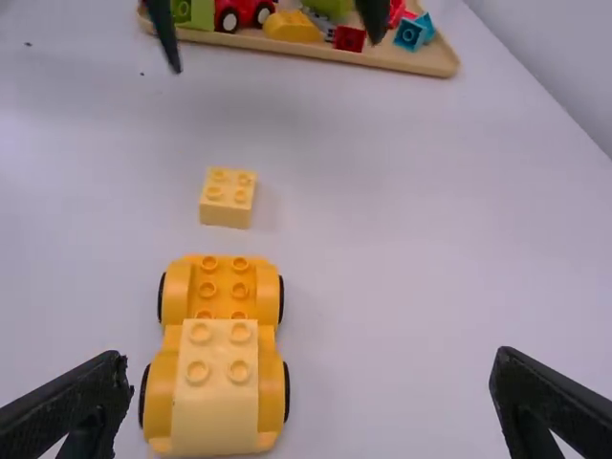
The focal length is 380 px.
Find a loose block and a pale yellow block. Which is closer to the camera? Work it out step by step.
Loose block: at (228, 197), depth: about 23.6 cm
Pale yellow block: at (215, 393), depth: about 14.4 cm
Depths: 14.4 < 23.6
Closer: pale yellow block
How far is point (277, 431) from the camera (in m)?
0.155
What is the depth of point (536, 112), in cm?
44.1
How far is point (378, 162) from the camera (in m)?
0.321
